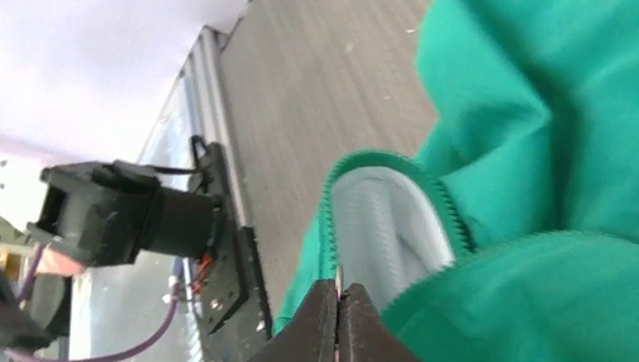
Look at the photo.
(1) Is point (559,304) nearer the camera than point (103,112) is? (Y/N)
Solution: Y.
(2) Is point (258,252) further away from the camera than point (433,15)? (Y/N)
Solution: Y.
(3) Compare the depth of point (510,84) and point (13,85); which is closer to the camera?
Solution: Point (510,84) is closer to the camera.
